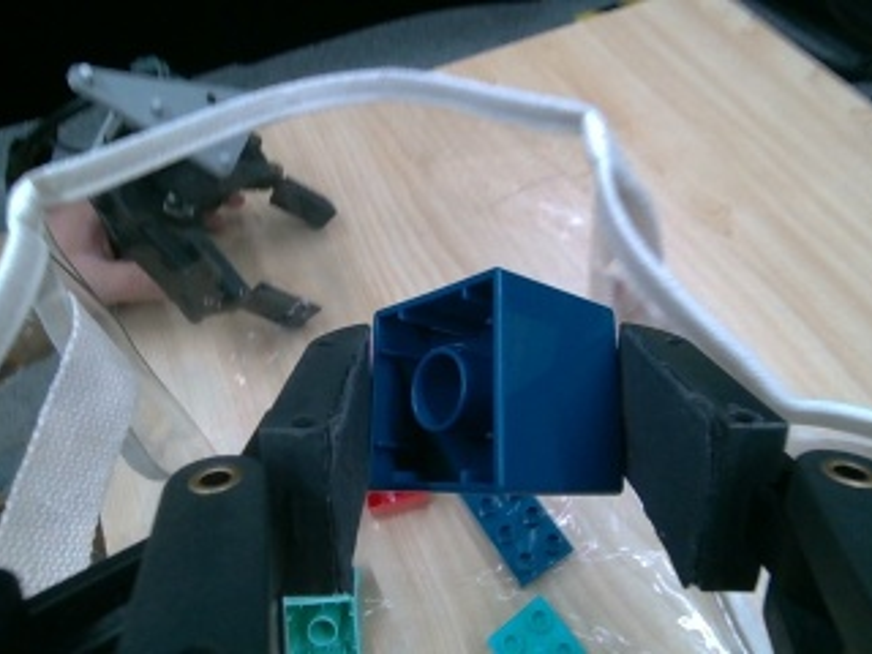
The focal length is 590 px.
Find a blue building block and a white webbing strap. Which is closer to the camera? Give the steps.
Blue building block: pixel (470, 437), depth: about 9.1 cm
White webbing strap: pixel (44, 535), depth: about 16.1 cm
Depths: 9.1 < 16.1
Answer: blue building block
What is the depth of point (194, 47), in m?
1.256
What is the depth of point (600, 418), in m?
0.093
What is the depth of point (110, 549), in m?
0.302
